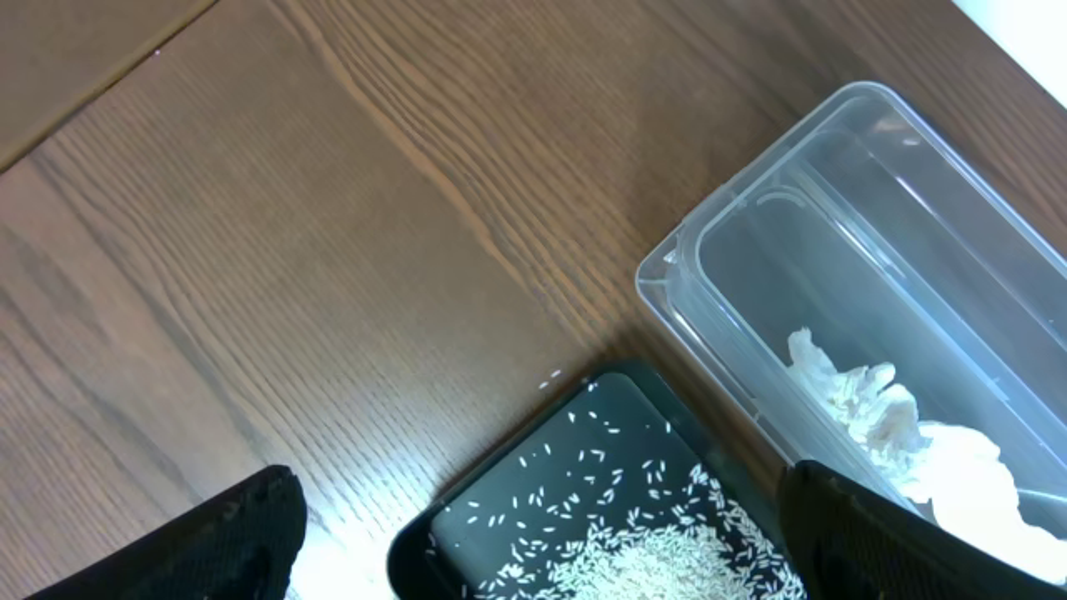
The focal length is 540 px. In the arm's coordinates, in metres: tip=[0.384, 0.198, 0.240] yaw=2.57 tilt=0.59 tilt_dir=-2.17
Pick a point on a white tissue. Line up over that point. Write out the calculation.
White tissue: pixel (936, 457)
Going straight down, the gripper lands at: (527, 405)
Gap right in the picture ~ 0.227 m
Gap up in the picture ~ -0.023 m
Picture right, in the arm's axes = (cos(yaw), sin(yaw)) = (cos(2.57), sin(2.57)) = (-0.841, 0.541)
Picture up, in the arm's axes = (-sin(yaw), cos(yaw)) = (-0.541, -0.841)
Move = gap right * picture right + gap up * picture up = 0.227 * (-0.841, 0.541) + (-0.023) * (-0.541, -0.841) = (-0.178, 0.142) m
New position = tip + move = (0.384, 0.198) + (-0.178, 0.142) = (0.206, 0.340) m
Distance to move = sqrt((-0.178)**2 + 0.142**2) = 0.228 m
Lined up before the move (within 0.02 m)? 0.228 >= 0.02, so no
